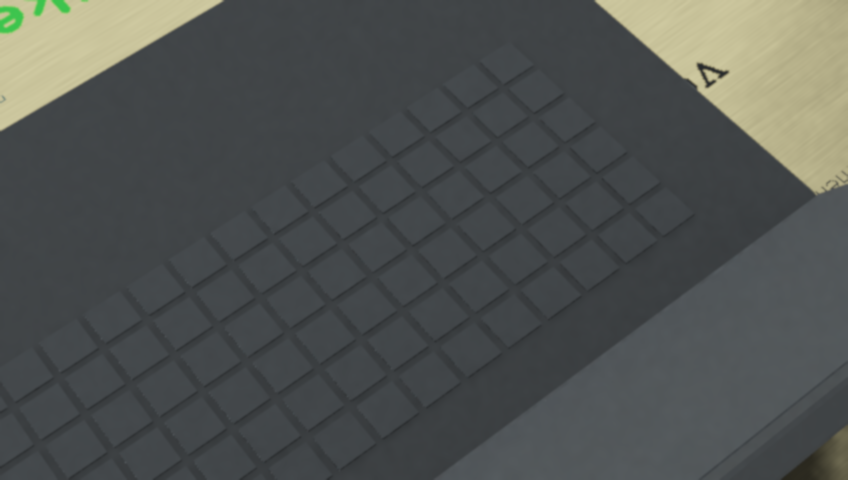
What is the depth value of the surface at (364, 57)? I need it in cm.
Answer:
60.5 centimetres
Quick one: depth of the laptop seen at (410, 259)? I need it in cm.
Answer:
55.0 centimetres
The surface at (440, 400) or the surface at (806, 9), farther from camera?
Answer:
the surface at (806, 9)
Depth estimate for the surface at (780, 205), please. I need it in cm.
Answer:
55.7 centimetres
The surface at (564, 163) — depth? I need it in cm.
Answer:
57.1 centimetres
Please report the distance between the lens and the surface at (601, 175). I need it in cm.
Answer:
56.8 centimetres
Is the surface at (571, 370) nearer than 40 centimetres to the camera or not?
Answer:
no
How far is the surface at (571, 370) to the laptop seen at (410, 259)? I need it in cm.
Answer:
7.5 centimetres
